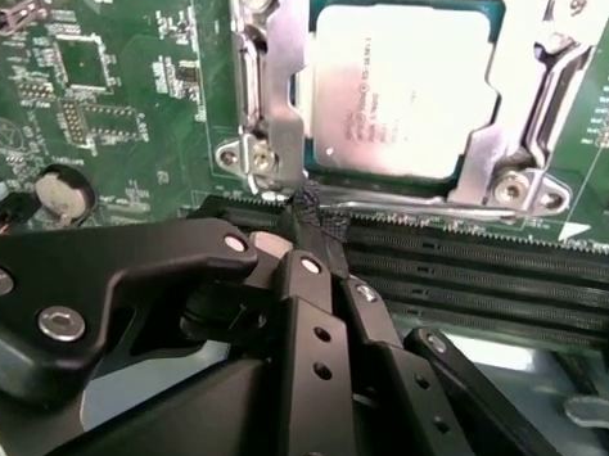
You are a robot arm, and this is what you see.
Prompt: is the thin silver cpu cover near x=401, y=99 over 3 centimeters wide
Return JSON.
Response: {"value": true}

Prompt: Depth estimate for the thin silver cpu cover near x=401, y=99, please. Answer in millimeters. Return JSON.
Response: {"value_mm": 125}

